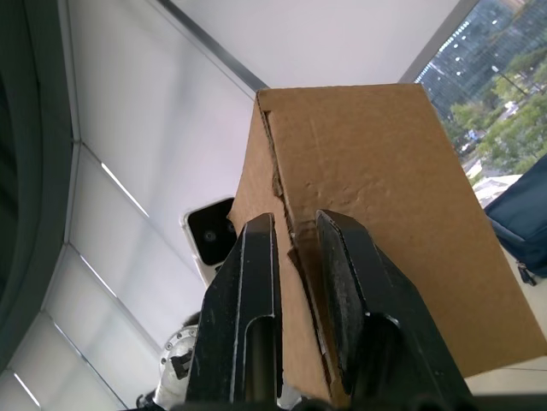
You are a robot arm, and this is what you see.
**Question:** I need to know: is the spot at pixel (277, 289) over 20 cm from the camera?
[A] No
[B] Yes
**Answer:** A

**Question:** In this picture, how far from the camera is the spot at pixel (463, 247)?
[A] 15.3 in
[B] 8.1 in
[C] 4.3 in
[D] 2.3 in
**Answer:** C

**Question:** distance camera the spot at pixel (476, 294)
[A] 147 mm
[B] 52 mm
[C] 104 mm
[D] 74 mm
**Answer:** C

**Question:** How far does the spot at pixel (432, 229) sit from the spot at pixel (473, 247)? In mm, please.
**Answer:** 15 mm

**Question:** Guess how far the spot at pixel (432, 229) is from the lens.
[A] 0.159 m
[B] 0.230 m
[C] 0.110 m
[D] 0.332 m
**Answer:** C

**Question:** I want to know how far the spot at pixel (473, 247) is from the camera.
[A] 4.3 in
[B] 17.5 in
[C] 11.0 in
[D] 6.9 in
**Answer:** A

